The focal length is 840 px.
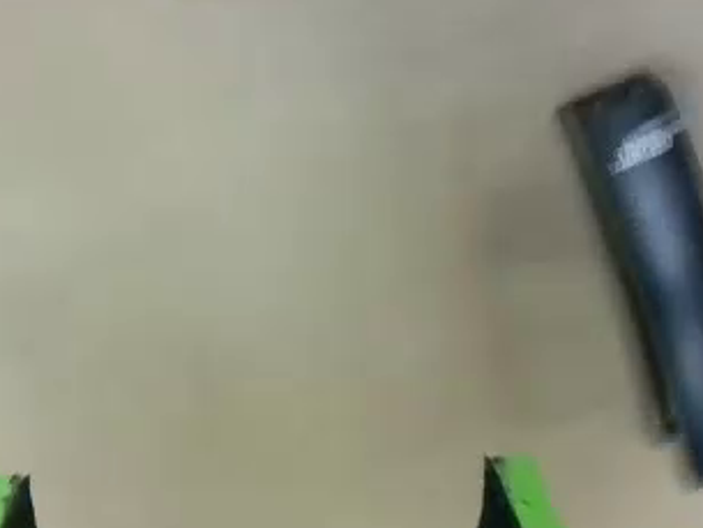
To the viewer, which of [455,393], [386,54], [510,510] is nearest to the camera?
[510,510]

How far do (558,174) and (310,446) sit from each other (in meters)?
0.13

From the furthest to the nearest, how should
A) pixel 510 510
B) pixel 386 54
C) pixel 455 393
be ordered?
pixel 455 393
pixel 386 54
pixel 510 510

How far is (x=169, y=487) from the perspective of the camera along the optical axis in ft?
0.99

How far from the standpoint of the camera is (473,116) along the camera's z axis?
0.26 metres

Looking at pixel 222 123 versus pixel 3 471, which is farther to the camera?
pixel 3 471

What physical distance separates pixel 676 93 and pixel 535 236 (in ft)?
0.21

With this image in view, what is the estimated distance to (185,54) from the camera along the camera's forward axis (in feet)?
0.85

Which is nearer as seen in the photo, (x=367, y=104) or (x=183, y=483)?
(x=367, y=104)

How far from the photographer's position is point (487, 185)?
261mm

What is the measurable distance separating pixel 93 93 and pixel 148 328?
0.08 meters

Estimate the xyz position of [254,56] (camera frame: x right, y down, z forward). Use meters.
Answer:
(-0.030, -0.066, 0.256)

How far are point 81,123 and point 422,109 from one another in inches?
4.46

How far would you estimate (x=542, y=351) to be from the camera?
0.898 ft

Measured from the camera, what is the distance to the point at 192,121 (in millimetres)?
264

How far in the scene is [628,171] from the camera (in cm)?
21.9

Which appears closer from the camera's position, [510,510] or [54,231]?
[510,510]

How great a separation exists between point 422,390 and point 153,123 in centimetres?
12.7

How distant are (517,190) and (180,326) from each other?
4.81 inches

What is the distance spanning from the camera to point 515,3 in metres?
0.24

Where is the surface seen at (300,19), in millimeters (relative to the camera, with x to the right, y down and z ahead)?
(-15, -76, 252)

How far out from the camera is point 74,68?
10.31 inches

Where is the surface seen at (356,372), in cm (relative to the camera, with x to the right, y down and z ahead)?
(0.2, 3.7, 28.1)
